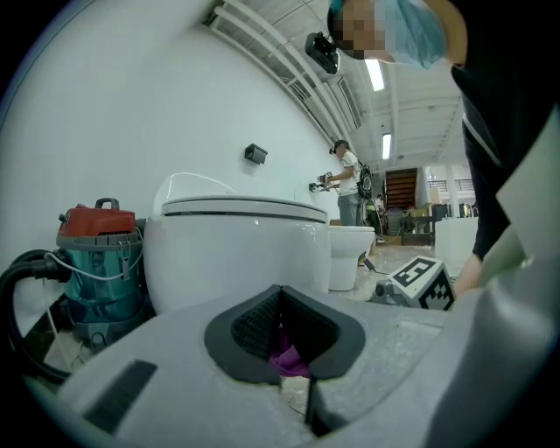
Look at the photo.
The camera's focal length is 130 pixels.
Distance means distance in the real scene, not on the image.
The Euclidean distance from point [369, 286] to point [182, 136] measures 1.690 m.
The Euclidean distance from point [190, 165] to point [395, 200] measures 6.381 m.
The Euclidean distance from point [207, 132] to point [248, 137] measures 0.391 m.
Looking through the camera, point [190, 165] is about 0.723 m away.
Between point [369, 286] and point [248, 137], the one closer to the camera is point [369, 286].
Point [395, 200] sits 4.330 m from the camera.
